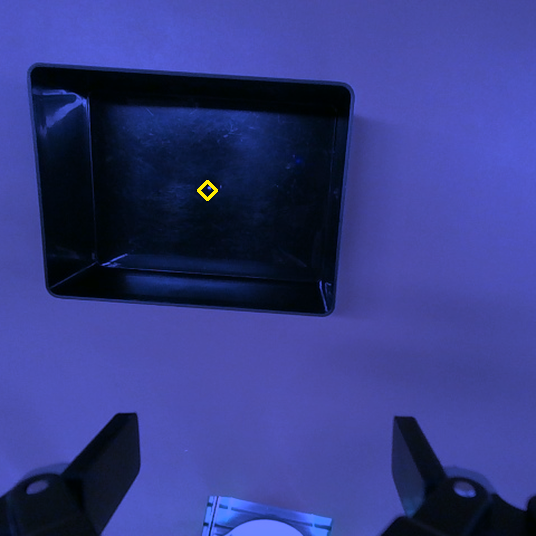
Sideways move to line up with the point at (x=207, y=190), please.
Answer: 9.8 cm to the left
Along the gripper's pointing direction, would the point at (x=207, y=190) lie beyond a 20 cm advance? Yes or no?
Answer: Yes
